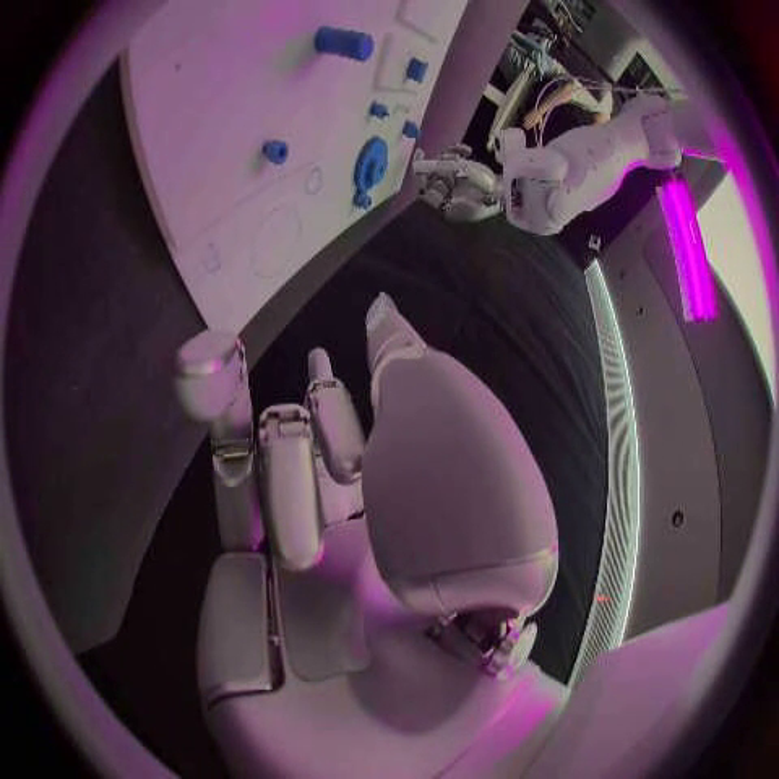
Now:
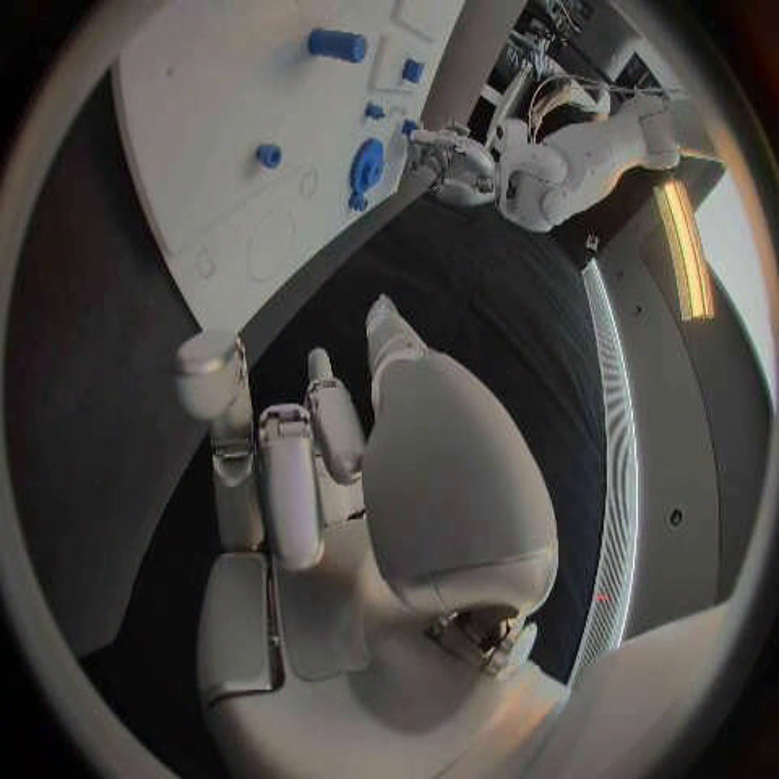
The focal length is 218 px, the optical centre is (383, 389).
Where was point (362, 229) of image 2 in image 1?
[365, 227]
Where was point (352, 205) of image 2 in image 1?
[357, 203]
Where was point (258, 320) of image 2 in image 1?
[262, 317]
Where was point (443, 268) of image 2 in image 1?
[445, 267]
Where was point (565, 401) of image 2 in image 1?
[566, 401]
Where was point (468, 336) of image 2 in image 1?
[469, 335]
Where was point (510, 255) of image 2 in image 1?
[511, 255]
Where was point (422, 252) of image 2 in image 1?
[424, 251]
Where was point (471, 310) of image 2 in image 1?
[473, 309]
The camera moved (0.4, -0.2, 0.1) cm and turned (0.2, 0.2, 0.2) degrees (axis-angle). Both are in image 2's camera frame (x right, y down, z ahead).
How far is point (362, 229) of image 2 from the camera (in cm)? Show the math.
Match in image 1: (365, 227)
Lens distortion: too large to triangulate
Depth by eye: about 35.9 cm
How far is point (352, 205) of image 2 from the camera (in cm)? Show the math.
Match in image 1: (357, 203)
Lens distortion: too large to triangulate
Depth by eye: about 25.7 cm
